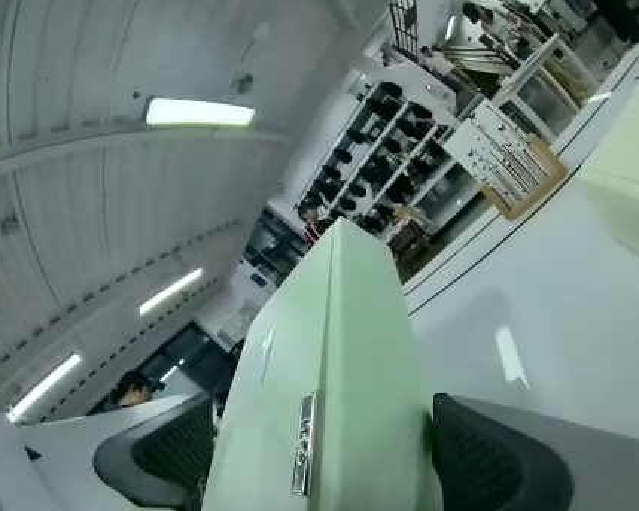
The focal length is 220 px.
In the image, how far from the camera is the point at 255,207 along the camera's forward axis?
14.330 ft

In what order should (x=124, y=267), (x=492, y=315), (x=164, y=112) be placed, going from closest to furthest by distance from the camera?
(x=492, y=315) → (x=164, y=112) → (x=124, y=267)

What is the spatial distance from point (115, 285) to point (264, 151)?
2.932 meters

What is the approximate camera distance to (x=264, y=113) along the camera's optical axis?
113.90 inches

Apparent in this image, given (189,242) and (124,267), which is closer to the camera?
(124,267)

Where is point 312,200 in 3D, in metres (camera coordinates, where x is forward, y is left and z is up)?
(3.205, 0.105, 0.784)

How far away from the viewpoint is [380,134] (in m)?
2.608

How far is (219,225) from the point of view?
3939mm

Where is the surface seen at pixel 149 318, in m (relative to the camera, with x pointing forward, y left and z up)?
(3.560, 3.205, -1.089)

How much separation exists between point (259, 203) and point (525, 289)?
14.775 feet

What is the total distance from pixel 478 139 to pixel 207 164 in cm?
307.6

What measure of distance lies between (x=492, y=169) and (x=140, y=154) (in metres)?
2.527

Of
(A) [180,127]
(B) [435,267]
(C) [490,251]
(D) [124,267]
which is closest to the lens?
(C) [490,251]

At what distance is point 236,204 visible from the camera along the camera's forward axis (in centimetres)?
396.9

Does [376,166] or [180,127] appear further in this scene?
[376,166]

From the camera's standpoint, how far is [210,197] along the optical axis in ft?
10.383

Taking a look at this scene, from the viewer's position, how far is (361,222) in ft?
9.954

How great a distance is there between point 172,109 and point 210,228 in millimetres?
2566

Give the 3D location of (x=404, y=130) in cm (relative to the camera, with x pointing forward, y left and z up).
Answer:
(243.3, -97.4, 147.7)

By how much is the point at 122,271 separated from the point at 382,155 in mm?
3591

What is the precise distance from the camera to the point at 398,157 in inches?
104.70

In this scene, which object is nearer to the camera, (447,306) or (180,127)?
(447,306)

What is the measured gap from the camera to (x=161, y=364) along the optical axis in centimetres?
370.5
